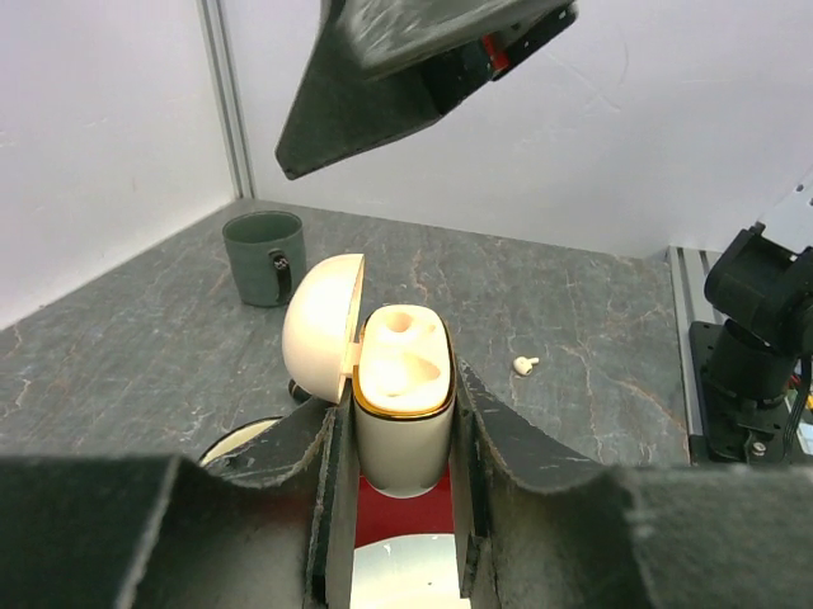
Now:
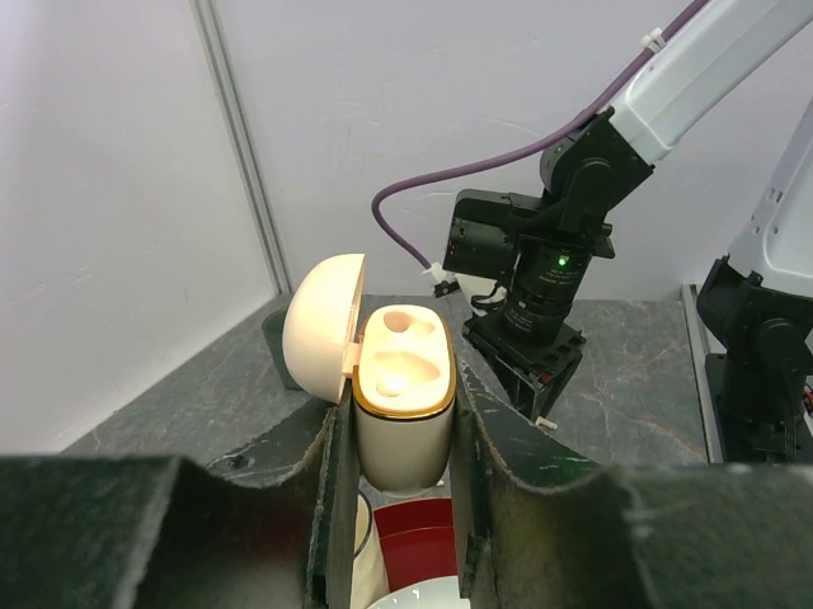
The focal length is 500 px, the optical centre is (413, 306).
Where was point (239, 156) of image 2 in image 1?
[207, 29]
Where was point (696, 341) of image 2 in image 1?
[681, 306]
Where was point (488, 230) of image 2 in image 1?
moved
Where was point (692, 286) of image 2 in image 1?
[680, 248]
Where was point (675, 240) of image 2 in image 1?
[673, 198]
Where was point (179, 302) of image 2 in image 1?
[125, 191]
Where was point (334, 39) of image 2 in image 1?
out of view
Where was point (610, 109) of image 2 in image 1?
moved
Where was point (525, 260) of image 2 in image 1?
moved
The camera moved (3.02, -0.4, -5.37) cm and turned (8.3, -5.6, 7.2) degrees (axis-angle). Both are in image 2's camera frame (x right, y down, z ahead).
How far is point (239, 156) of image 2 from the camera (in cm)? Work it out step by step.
Same point in image 1: (207, 29)
Lens distortion: small
Without the rotation = (207, 29) rotated by (-8.3, 5.6, -7.2) degrees = (247, 147)
Parallax in y = 147 − 156 = -9 px, too small to triangulate
Estimated depth ≈ 90.6 cm
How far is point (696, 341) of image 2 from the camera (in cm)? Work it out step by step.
Same point in image 1: (681, 306)
Lens distortion: small
Without the rotation = (681, 306) rotated by (-8.3, 5.6, -7.2) degrees = (752, 342)
Parallax in x = 752 − 696 = 56 px
Pixels from centre = 752 − 413 = 339 px
Depth = (focal length × move right − pixels from centre × move ahead) ÷ parallax = (500 × 3.02 − 339 × (-5.37)) ÷ 56 = (1510 − (-1820.43)) ÷ 56 = 3330.43 ÷ 56 = 59.5 cm
